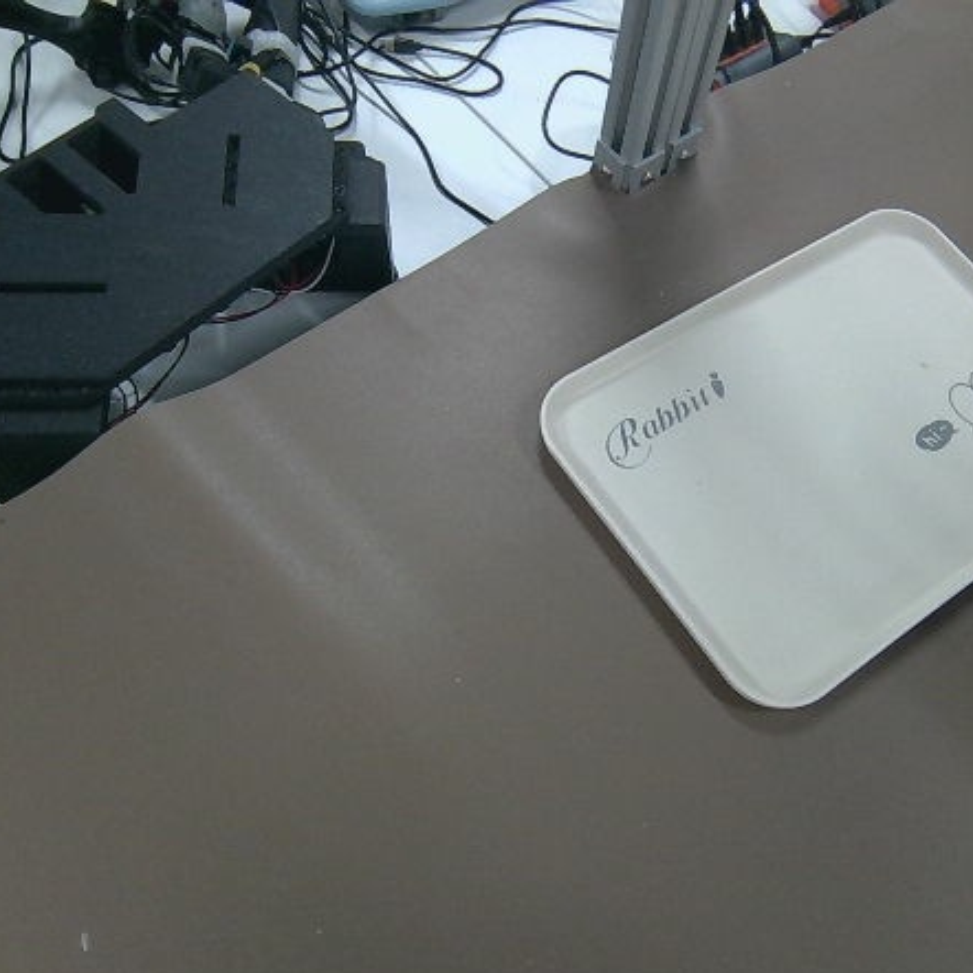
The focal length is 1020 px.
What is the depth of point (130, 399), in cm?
61.2
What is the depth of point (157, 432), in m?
0.53
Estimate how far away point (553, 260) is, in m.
0.61
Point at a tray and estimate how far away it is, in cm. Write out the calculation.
Location: (820, 450)
Endpoints: (725, 290), (956, 593)
Size in the image = √((956 - 725)² + (593 - 290)²) = 381 px
Real size ≈ 22.4 cm
Distance = focal length · real size / size in the image = 1020 · 22.4 / 381 = 60.0 cm
